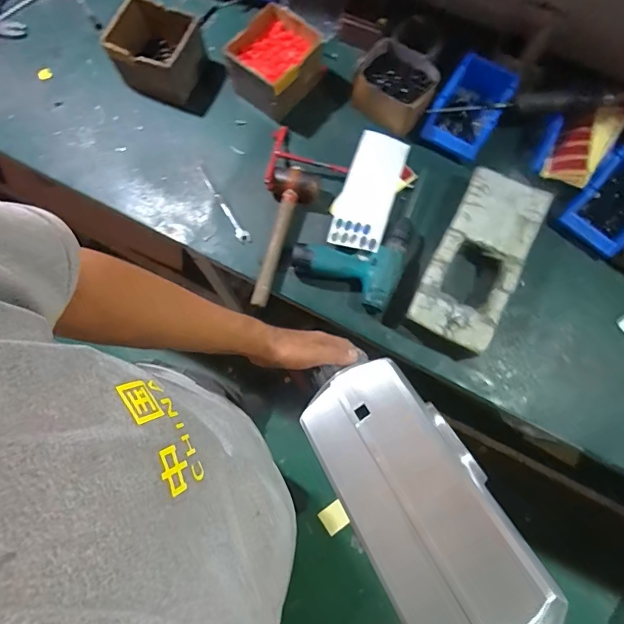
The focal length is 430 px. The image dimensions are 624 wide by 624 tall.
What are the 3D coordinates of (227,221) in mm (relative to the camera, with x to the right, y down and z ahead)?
(-164, -174, 819)

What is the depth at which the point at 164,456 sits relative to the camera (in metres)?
0.231

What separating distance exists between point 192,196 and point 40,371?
70.5 centimetres

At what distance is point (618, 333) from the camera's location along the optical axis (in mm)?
791

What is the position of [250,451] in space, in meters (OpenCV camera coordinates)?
(-0.053, 0.122, 0.371)

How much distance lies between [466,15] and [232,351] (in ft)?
2.740

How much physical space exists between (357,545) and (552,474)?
2.068 ft

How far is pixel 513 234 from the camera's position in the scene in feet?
2.479

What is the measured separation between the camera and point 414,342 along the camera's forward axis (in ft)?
2.601

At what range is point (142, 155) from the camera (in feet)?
2.860

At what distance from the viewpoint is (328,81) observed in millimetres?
887

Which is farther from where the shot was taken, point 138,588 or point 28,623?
point 138,588

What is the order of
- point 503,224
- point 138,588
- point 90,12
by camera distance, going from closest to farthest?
point 138,588 → point 503,224 → point 90,12

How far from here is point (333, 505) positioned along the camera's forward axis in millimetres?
1357

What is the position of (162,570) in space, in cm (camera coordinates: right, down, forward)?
(-7.1, 12.3, 20.2)

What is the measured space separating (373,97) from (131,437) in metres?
0.816

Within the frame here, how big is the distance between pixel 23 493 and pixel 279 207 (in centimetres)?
70.3

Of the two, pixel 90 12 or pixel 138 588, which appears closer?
pixel 138 588

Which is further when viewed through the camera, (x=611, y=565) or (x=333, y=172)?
(x=611, y=565)

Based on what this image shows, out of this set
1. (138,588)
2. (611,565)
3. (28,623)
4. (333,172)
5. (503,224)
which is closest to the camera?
(28,623)

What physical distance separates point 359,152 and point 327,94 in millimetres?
150

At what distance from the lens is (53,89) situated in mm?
922

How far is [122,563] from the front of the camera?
18.2 centimetres
